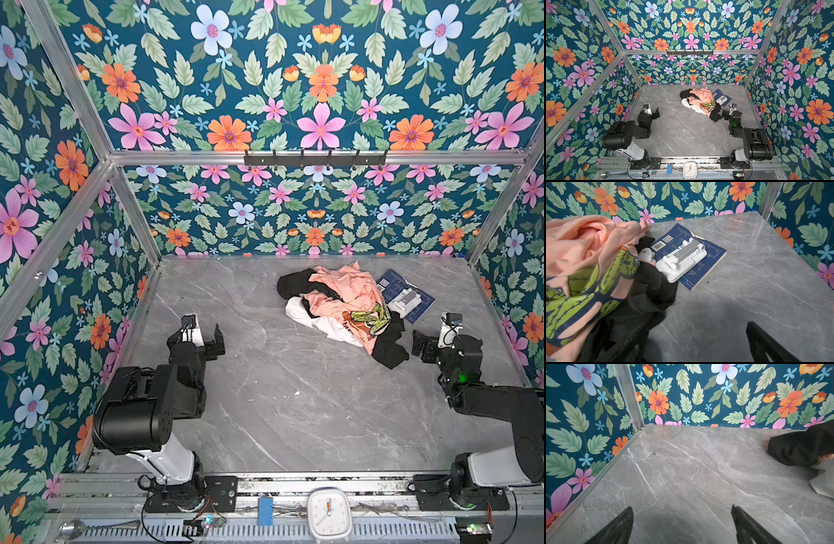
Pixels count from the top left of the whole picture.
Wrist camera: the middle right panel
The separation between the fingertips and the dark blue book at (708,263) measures 5.9 inches.
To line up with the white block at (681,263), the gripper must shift left.
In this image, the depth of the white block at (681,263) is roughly 8.4 inches.
